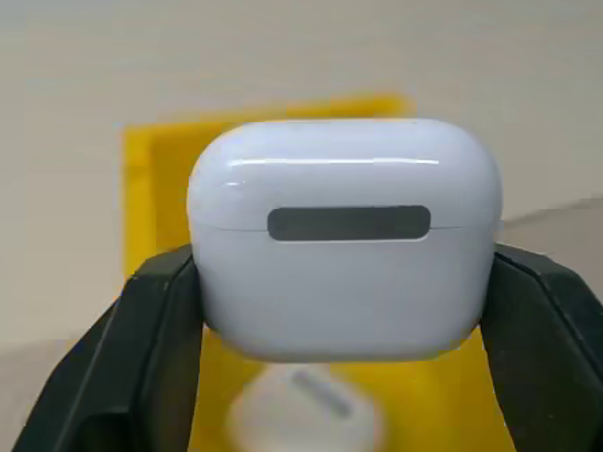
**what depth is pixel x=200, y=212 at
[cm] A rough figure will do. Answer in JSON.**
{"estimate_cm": 8}

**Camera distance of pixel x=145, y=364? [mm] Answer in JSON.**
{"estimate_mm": 64}

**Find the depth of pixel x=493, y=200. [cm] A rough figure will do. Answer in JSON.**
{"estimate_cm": 8}

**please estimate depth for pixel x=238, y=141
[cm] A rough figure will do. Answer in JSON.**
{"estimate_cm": 8}

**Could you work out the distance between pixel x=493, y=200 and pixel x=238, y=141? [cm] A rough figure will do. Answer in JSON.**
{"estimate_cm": 4}

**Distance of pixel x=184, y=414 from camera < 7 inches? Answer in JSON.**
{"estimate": true}

